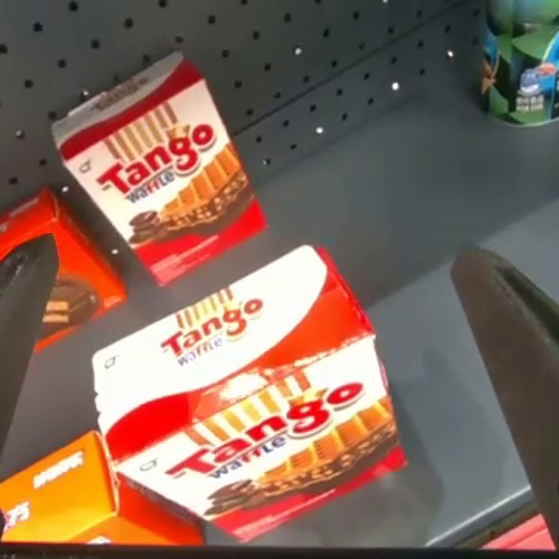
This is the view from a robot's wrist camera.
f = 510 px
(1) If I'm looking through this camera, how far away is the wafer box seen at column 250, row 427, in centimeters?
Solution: The depth is 18.4 cm.
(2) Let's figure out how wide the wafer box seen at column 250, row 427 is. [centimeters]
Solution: 9.5 cm, roughly.
